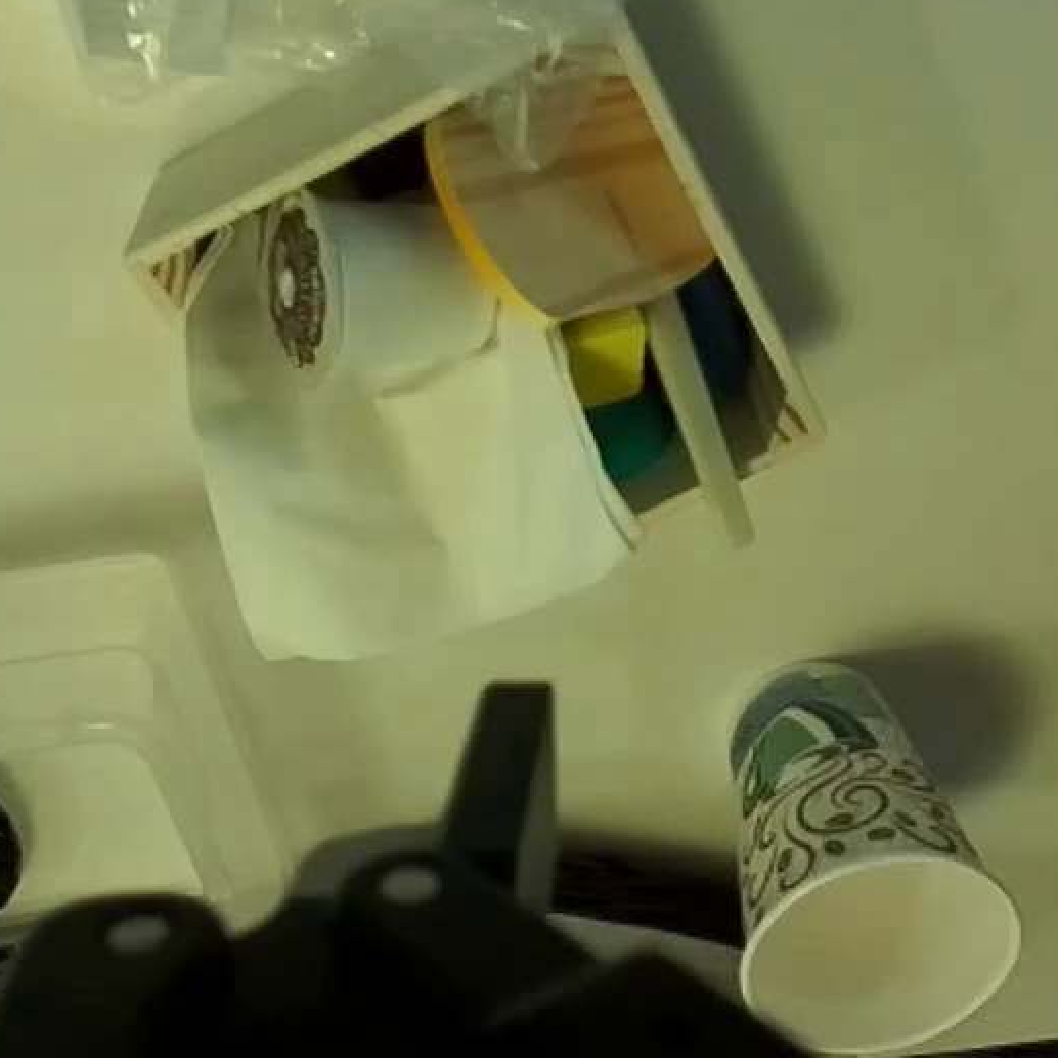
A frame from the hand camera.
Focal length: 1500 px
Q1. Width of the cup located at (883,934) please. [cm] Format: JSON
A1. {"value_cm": 7.6}

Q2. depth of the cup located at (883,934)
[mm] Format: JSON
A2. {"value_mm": 494}

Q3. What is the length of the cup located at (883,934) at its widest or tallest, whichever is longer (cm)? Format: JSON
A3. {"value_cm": 12.2}

